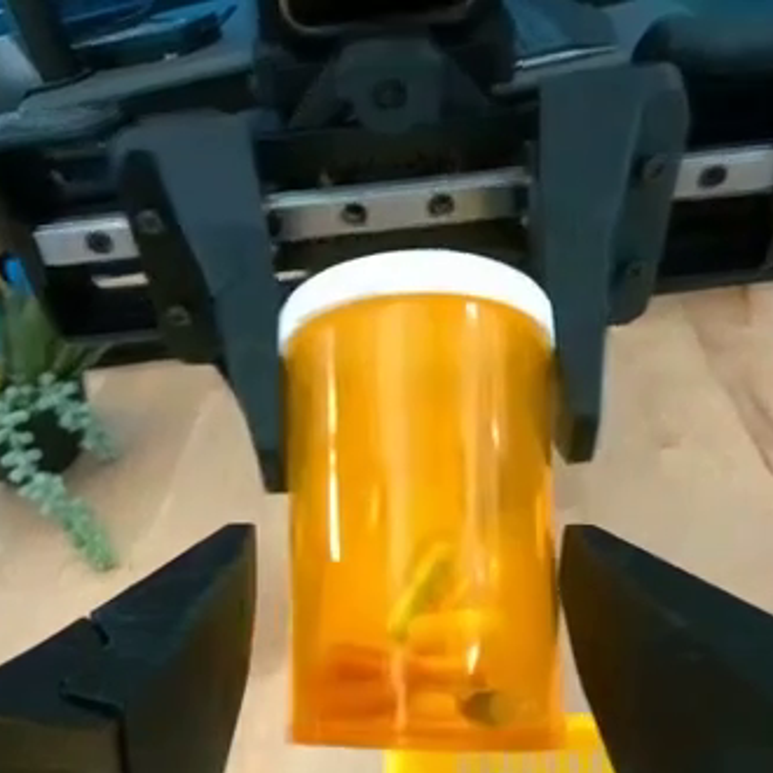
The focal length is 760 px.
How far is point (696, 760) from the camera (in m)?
0.073
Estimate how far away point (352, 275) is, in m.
0.115
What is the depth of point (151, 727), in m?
0.066
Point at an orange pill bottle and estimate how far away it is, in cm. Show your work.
Position in the image: (415, 528)
Endpoints: (418, 286), (427, 747)
Size in pixels = √((427 − 418)² + (747 − 286)²) = 461 px
True size ≈ 6.3 cm
Depth = focal length × true size / size in pixels = 760 × 6.3 / 461 = 10.4 cm
